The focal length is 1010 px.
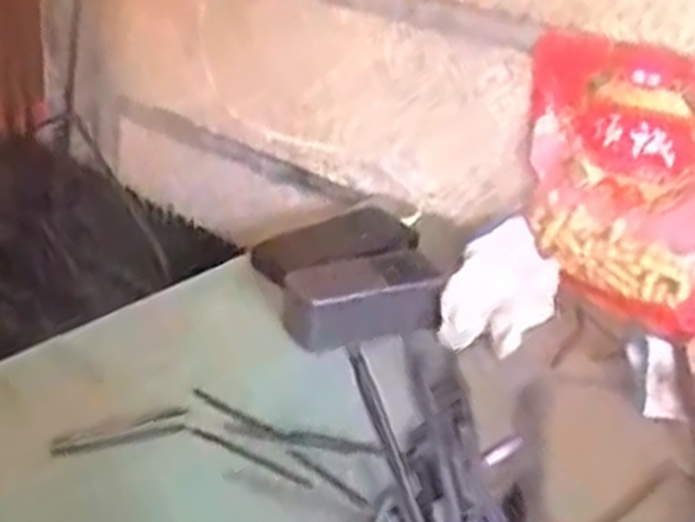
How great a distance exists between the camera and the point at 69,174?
1349mm

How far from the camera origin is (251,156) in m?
1.226

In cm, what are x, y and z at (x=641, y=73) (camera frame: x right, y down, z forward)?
(25.5, -16.3, 89.7)

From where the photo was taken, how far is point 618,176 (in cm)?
91.8

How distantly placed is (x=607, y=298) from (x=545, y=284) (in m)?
0.055

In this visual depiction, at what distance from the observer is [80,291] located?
141.5 centimetres

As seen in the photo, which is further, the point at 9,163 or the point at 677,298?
the point at 9,163

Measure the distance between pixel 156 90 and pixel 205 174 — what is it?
13.5 centimetres

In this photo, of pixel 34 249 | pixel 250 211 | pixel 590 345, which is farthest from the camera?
pixel 34 249

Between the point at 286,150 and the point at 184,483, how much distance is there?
0.542 m

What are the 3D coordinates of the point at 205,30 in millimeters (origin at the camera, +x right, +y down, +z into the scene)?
(-169, -274, 1187)

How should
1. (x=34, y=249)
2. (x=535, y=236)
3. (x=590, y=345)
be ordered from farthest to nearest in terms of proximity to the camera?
(x=34, y=249) > (x=535, y=236) > (x=590, y=345)

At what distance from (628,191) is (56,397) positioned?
0.515 m

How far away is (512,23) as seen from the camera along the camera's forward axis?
0.946m

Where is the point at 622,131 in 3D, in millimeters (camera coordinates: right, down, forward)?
(244, -116, 917)

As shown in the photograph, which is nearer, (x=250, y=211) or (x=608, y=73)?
(x=608, y=73)

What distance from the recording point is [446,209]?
42.00 inches

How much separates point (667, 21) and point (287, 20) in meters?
0.440

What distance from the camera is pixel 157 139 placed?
132.9 centimetres

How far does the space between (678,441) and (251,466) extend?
313 millimetres

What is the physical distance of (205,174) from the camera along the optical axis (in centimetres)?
128.3

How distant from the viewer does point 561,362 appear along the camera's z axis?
33.61 inches

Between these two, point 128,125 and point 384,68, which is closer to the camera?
point 384,68
